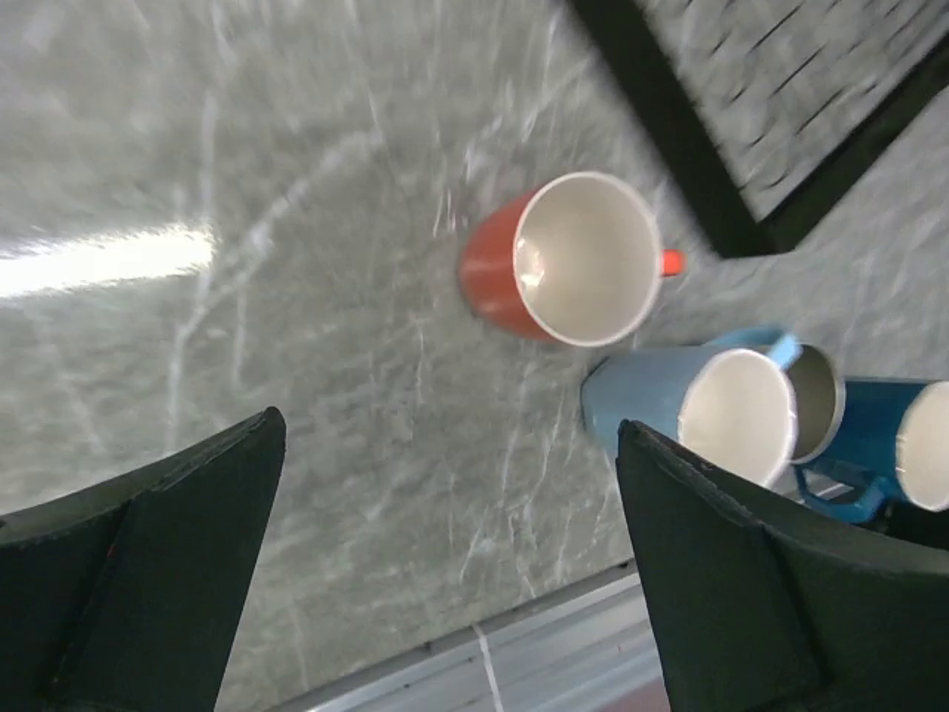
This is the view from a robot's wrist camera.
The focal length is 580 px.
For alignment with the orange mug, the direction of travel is right.
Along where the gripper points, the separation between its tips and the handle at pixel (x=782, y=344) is 5 inches.
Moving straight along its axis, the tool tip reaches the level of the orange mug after 7 inches.
